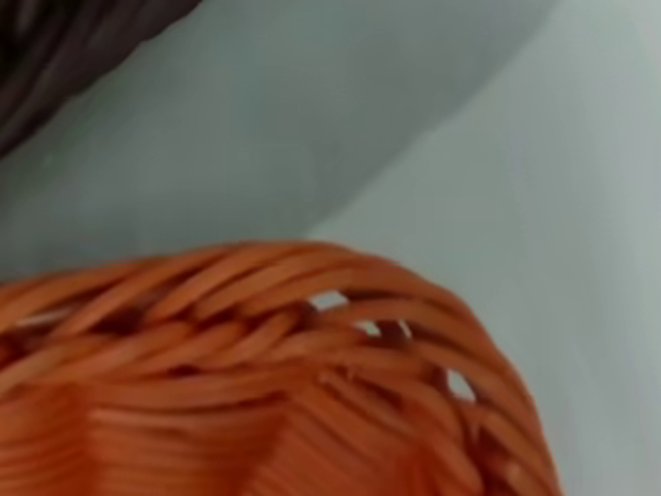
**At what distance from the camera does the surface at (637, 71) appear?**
Depth: 27.3 centimetres.

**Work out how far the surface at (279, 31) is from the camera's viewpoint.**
Close to 25.5 centimetres.

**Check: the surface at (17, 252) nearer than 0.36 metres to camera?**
Yes.

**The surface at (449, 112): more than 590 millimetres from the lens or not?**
No.

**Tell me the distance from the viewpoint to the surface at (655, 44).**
Estimated at 27.4 centimetres.

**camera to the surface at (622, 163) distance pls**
27.1 centimetres.

